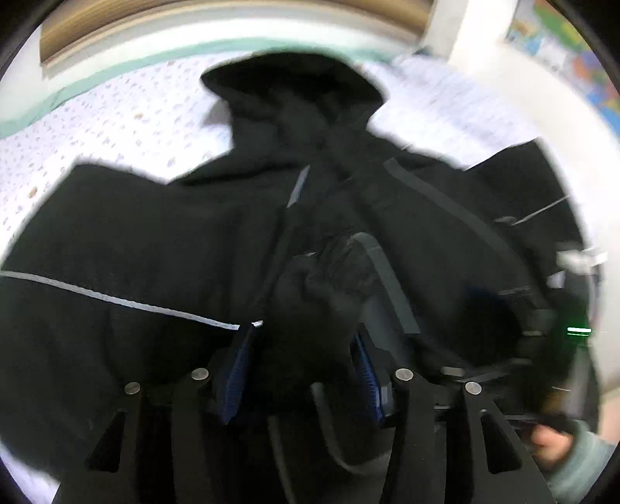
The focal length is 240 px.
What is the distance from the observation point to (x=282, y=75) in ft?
0.896

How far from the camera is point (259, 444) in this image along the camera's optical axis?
0.396 feet

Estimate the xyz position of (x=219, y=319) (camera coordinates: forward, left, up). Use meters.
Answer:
(0.173, 0.066, -0.044)

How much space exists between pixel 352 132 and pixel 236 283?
236 mm

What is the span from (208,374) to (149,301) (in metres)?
0.117

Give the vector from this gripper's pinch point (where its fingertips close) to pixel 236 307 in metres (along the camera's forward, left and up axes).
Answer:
(0.051, 0.054, -0.001)

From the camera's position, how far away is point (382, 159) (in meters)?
0.264

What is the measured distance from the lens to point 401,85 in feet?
1.908

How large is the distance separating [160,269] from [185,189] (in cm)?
8.9

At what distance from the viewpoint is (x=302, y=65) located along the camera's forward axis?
26.6 cm

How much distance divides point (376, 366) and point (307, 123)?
0.934ft

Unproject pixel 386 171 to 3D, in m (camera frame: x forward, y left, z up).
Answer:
(0.253, -0.095, 0.106)

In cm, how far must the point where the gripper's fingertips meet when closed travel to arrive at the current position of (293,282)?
6.8

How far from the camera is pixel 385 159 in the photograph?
26.5cm

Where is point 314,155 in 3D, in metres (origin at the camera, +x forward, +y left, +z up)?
(0.252, -0.011, 0.121)

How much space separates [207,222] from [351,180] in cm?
15.2

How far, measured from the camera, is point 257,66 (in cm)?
24.5

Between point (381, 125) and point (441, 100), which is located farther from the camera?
point (441, 100)

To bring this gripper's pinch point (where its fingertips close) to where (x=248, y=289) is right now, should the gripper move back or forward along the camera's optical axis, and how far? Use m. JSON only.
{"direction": "forward", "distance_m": 0.060}

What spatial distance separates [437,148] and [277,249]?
45.6 cm

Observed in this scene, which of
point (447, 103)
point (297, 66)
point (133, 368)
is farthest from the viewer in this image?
point (447, 103)

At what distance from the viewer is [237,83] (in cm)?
25.6

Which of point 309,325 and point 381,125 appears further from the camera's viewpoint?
point 381,125

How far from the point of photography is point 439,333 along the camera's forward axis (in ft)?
0.564

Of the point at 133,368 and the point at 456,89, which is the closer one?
the point at 133,368

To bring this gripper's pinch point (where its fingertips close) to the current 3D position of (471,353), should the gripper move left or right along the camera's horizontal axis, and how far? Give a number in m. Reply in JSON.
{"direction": "right", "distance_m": 0.131}

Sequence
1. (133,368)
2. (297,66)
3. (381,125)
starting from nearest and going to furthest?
(133,368) → (297,66) → (381,125)
